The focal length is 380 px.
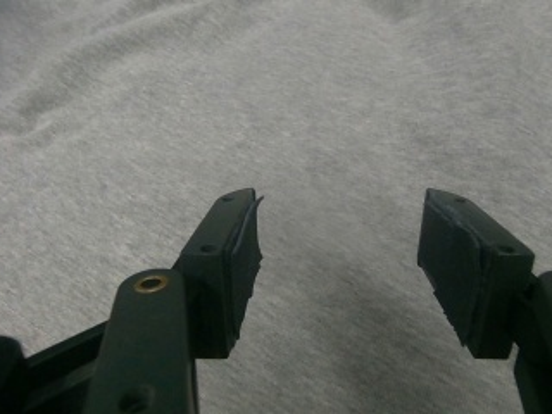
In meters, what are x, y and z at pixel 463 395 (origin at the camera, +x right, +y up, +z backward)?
(0.054, -0.054, -0.103)

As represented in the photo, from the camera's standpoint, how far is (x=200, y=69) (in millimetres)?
213

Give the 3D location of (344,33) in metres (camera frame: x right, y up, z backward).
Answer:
(0.039, 0.099, -0.210)

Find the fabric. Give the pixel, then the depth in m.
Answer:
[333, 111], 0.176 m

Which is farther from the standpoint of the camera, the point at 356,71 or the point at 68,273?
the point at 356,71

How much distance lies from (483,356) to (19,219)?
7.29 inches

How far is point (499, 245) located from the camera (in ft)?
0.223

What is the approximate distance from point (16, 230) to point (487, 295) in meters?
0.182

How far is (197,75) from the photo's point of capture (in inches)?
8.30

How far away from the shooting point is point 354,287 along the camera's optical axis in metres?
0.127

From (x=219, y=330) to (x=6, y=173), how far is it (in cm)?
17.3

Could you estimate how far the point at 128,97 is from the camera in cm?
21.0

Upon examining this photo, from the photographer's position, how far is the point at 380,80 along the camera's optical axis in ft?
0.600

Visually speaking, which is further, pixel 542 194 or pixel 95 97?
pixel 95 97

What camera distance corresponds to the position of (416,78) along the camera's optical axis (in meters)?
0.179

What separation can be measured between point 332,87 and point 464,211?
0.121 m

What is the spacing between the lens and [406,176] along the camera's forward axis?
14.8 cm

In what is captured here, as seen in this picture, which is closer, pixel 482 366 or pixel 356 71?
pixel 482 366
